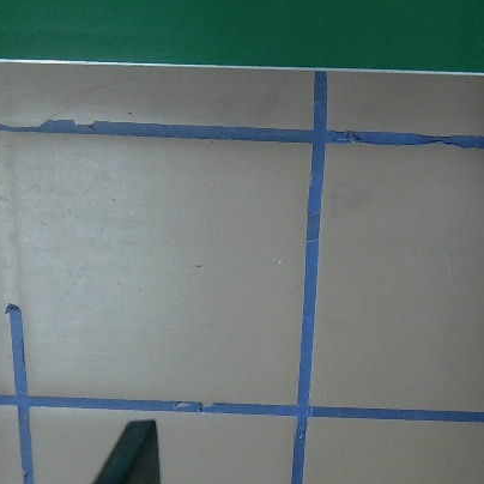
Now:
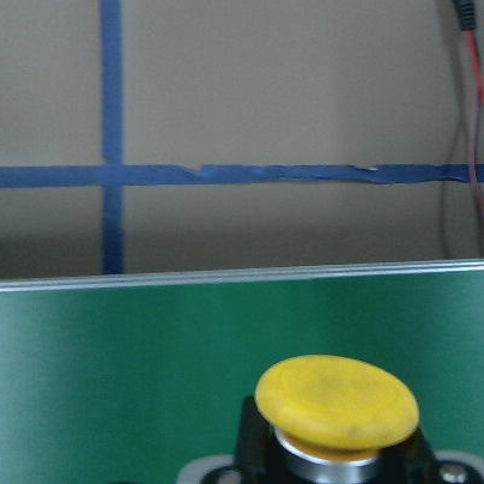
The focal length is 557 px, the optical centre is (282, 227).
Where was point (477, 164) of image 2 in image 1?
out of view
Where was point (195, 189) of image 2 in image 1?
out of view
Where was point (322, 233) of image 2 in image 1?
out of view
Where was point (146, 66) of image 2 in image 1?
out of view
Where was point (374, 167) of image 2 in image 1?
out of view
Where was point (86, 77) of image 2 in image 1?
out of view
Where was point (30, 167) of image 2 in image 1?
out of view
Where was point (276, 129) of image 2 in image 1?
out of view
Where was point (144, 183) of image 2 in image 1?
out of view
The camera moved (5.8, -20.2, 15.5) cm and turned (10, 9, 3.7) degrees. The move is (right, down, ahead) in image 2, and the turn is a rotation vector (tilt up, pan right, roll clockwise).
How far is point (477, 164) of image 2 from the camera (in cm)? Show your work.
In image 1: out of view, so can't triangulate
Depth ≈ 30.8 cm
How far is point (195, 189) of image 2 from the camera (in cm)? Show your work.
In image 1: out of view, so can't triangulate
Depth ≈ 28.3 cm
